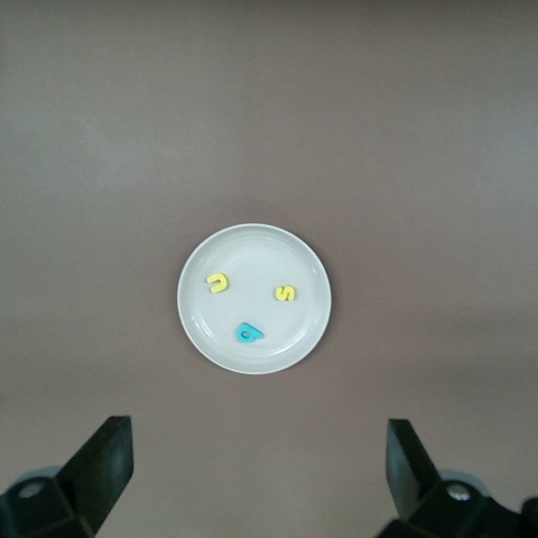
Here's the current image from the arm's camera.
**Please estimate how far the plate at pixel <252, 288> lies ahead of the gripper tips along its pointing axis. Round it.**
I'd say 42 cm.

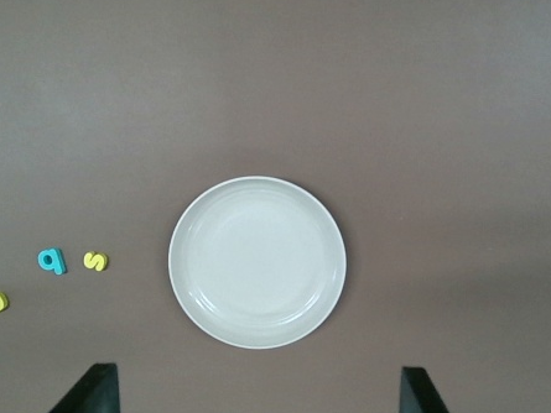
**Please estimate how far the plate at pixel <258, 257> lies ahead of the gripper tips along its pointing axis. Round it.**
I'd say 39 cm.

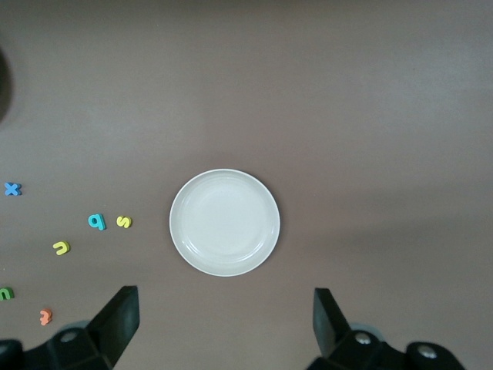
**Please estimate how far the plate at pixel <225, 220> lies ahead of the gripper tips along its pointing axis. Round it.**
I'd say 39 cm.

